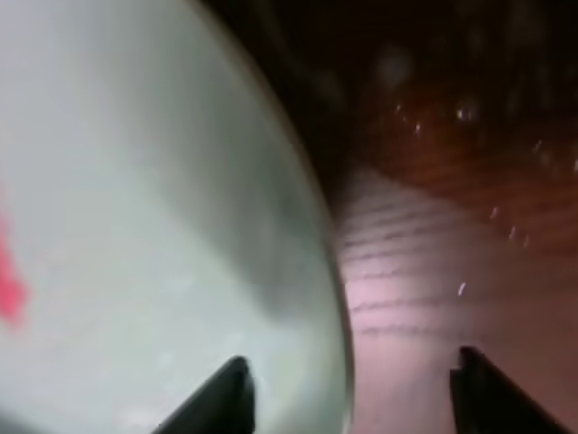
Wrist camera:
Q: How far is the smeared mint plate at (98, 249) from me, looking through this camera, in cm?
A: 14.3 cm.
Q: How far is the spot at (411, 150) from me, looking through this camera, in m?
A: 0.124 m.
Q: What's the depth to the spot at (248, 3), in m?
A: 0.118 m.
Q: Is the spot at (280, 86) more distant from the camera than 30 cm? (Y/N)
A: N.
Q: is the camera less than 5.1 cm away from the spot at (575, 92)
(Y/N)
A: N.
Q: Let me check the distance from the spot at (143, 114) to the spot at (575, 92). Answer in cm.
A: 10.9 cm.
